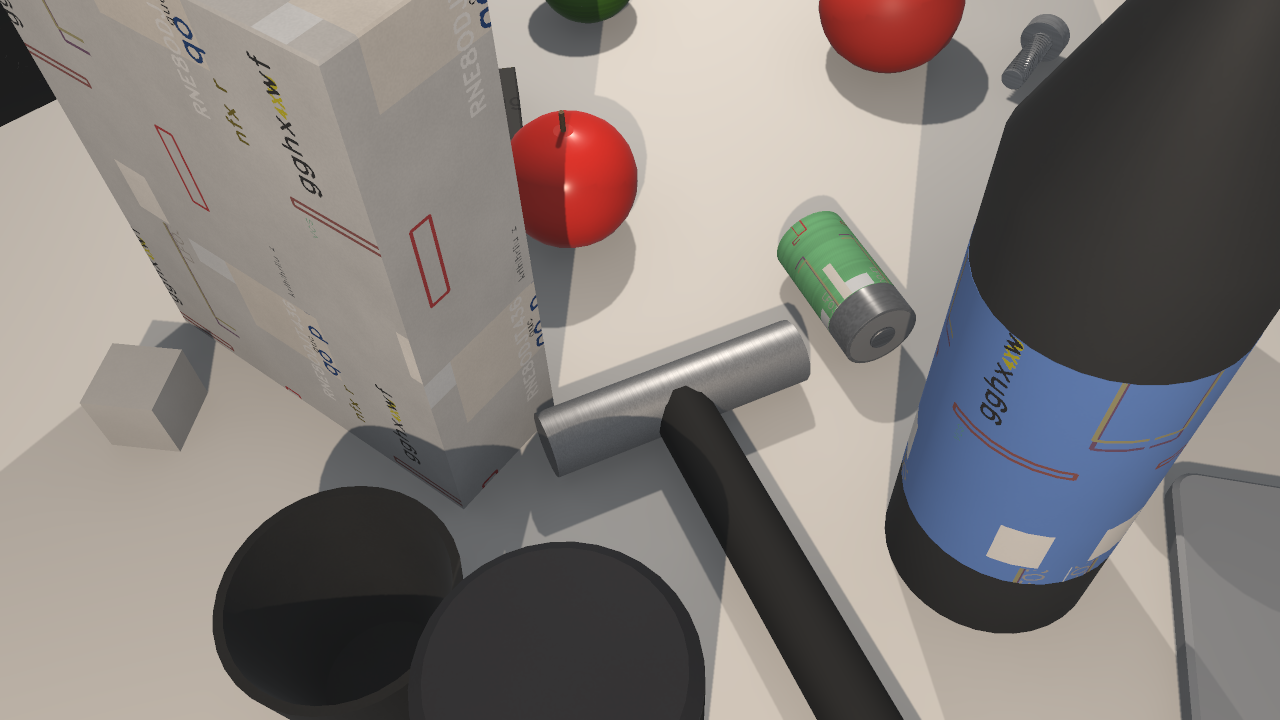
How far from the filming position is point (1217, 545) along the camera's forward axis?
0.385 meters

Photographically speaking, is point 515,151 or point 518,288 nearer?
point 518,288

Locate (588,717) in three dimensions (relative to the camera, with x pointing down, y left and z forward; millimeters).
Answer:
(85, 12, 256)

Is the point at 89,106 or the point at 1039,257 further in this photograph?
the point at 89,106

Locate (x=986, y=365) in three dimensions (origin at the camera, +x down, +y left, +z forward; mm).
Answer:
(1, -93, 287)

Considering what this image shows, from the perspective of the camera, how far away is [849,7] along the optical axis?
1.735 ft

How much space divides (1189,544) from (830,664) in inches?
5.68

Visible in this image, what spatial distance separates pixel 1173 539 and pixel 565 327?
0.254 metres

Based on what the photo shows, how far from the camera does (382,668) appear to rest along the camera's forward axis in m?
0.375

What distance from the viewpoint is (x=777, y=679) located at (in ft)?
1.221

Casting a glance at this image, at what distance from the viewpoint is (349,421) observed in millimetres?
430

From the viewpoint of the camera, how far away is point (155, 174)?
1.218ft

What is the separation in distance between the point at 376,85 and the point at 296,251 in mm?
89

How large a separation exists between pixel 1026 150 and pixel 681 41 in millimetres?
373

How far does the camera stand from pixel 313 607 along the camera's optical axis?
1.177 ft

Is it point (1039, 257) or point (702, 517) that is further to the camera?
point (702, 517)

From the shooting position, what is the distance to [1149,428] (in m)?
0.276

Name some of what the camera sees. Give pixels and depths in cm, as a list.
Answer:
- hammer (731,497): 38.8 cm
- bolt (1036,48): 55.2 cm
